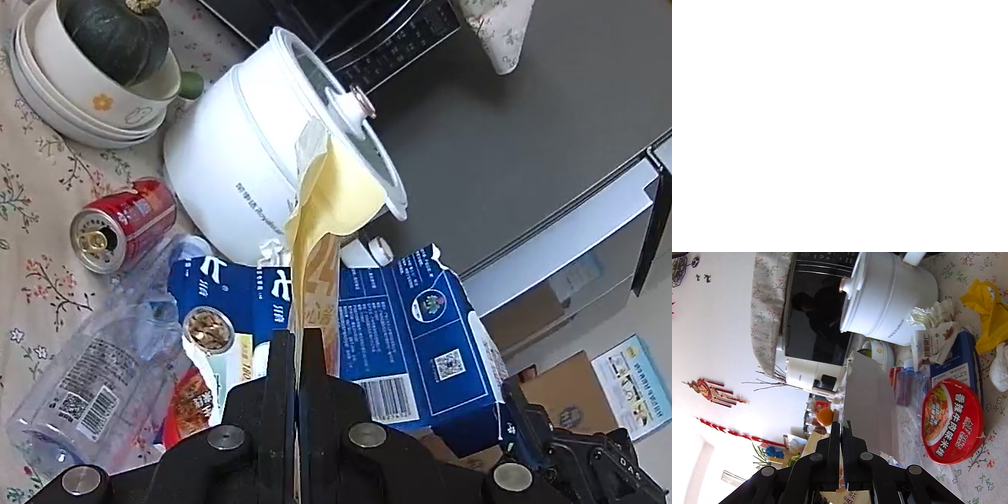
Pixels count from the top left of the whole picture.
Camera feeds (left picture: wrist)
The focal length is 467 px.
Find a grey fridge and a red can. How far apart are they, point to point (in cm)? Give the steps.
Grey fridge: at (654, 30), depth: about 56.8 cm
Red can: at (122, 228), depth: about 29.9 cm
Offset in the image plane: about 79.5 cm
Depth offset = 56.8 - 29.9 = 26.9 cm
Distance = sqrt(offset in the image plane^2 + depth offset^2) = sqrt(79.5^2 + 26.9^2) = 83.9 cm
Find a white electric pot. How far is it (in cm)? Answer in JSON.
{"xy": [259, 152], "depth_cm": 41.0}
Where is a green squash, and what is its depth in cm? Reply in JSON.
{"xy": [115, 46], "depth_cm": 34.0}
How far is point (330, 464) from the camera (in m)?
0.077
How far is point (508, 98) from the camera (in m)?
0.711
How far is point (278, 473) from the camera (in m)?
0.075
